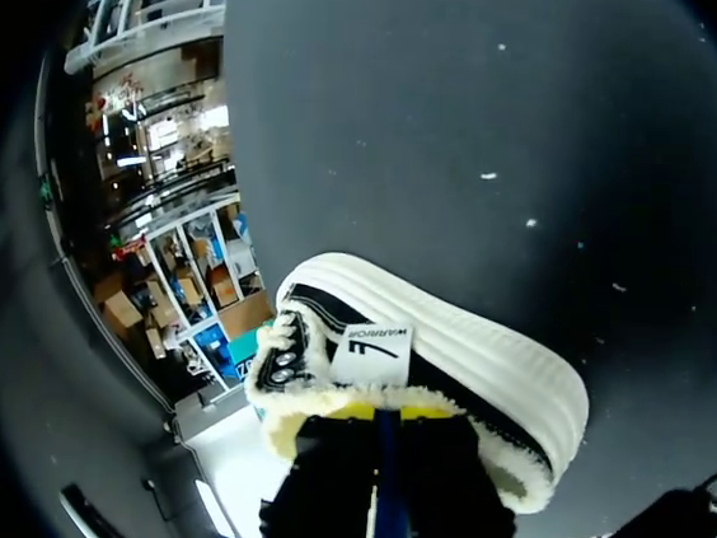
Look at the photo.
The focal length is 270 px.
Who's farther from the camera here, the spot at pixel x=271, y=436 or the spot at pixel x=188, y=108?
the spot at pixel x=188, y=108

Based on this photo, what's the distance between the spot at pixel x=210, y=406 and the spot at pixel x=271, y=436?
164.0 inches

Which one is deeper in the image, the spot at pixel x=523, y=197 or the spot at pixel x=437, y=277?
the spot at pixel x=437, y=277

